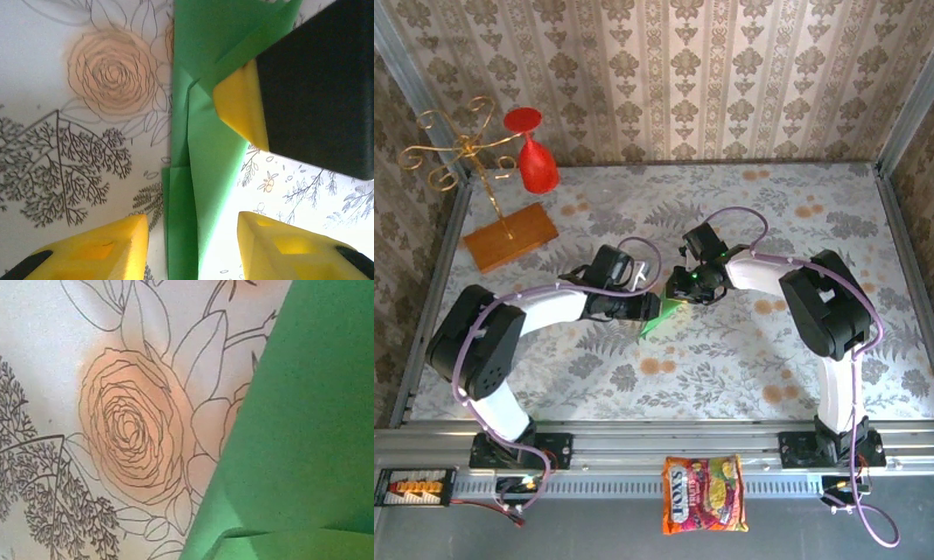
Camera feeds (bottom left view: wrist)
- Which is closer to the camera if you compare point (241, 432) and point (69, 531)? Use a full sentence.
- When point (241, 432) and point (69, 531) are compared by distance to the camera, the closer is point (241, 432).
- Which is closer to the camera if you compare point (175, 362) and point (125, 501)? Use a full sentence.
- When point (175, 362) and point (125, 501) are compared by distance to the camera, the closer is point (175, 362).
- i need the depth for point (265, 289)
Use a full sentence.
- The distance from the camera to point (265, 289) comes out to 81 mm.
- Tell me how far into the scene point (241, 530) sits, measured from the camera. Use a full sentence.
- The camera sees point (241, 530) at a depth of 95 mm.
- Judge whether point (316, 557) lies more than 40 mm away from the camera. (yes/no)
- yes
